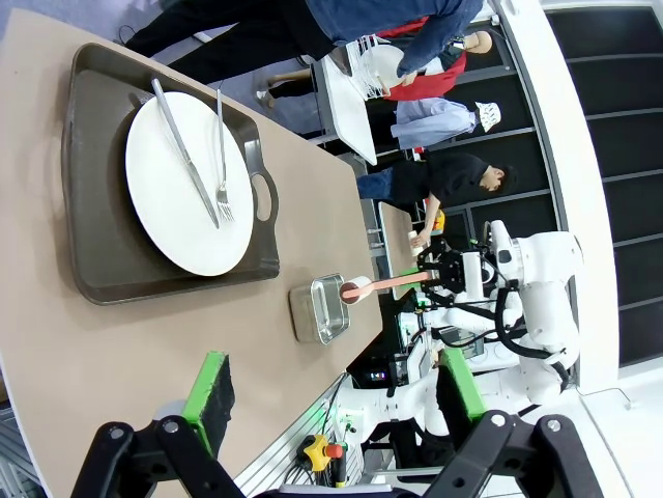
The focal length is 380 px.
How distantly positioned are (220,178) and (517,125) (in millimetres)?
3841

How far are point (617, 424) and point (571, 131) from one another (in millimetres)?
2729

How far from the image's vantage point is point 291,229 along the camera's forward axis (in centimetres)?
77.2

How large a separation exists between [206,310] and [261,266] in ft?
0.524

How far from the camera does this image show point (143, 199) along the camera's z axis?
38.7cm

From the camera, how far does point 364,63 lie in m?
1.814

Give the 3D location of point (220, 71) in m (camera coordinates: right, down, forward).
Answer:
(-0.361, -0.599, 1.095)

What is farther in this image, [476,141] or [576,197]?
[476,141]

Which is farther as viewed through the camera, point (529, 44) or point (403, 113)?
point (529, 44)

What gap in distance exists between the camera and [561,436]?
0.088 metres

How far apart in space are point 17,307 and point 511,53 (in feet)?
14.631

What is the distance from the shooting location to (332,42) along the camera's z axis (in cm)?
102.9

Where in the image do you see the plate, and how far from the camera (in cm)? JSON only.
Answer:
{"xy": [188, 187], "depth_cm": 47.2}

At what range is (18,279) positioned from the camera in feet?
0.811

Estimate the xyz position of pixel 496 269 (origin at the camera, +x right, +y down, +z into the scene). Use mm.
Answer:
(288, 25, 610)

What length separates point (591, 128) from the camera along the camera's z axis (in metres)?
3.009

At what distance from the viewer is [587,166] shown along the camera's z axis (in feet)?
9.982
